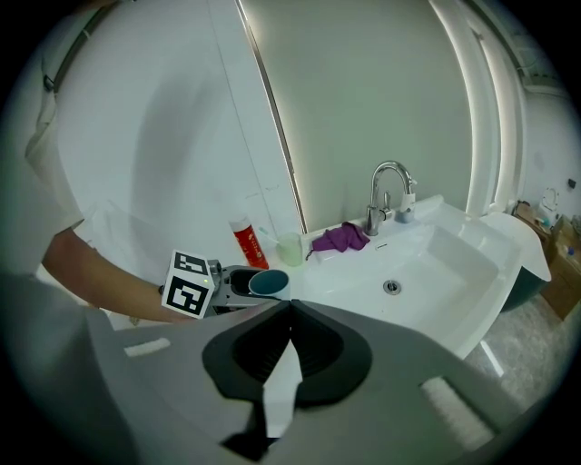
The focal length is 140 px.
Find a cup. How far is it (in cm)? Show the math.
Position in the image: (269, 282)
Edge pixels: (249, 284), (289, 284)
Apparent span = 289 - 249 = 40 px
Physical span: about 7.9 cm
Depth = focal length * physical span / apparent span = 140 * 7.9 / 40 = 27.6 cm
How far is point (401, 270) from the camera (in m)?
0.428
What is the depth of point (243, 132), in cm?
33.5
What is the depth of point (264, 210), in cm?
45.0
